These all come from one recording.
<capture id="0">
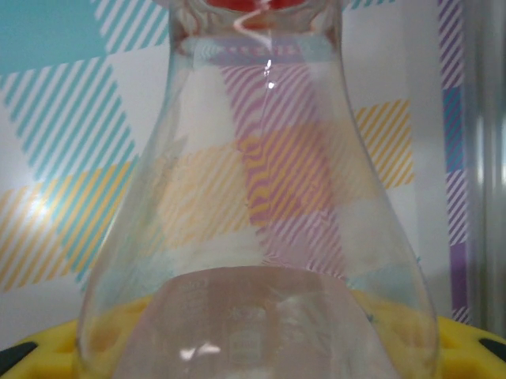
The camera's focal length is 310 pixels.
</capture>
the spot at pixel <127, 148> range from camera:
26.8 centimetres
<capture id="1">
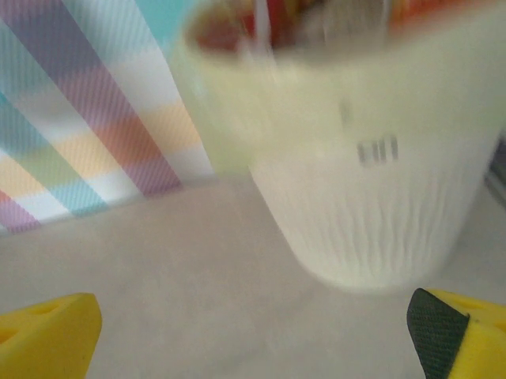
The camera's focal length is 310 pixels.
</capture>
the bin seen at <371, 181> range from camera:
20.9 centimetres
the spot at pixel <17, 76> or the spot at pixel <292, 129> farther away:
the spot at pixel <17, 76>
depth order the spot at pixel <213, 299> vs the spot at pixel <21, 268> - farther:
the spot at pixel <21, 268>
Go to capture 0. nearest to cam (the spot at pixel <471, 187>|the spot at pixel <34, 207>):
the spot at pixel <34, 207>
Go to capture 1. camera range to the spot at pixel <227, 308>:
39.9 centimetres
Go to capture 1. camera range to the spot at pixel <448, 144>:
19.1 centimetres
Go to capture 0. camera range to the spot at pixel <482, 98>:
30.6 centimetres
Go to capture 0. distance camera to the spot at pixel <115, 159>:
26.8 centimetres
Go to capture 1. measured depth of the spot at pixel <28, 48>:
42.4 centimetres
